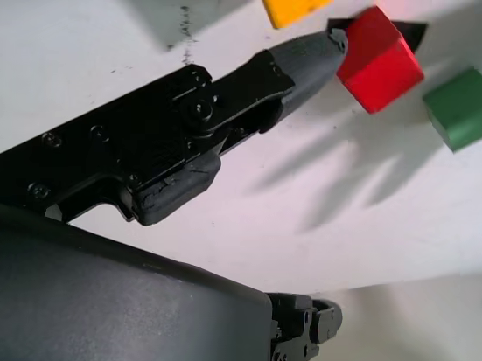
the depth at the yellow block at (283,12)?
Depth: 0.195 meters.
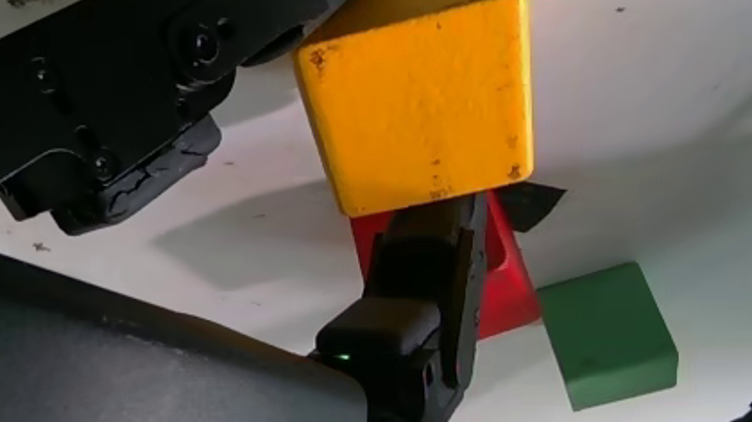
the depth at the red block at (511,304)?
Depth: 0.226 meters.
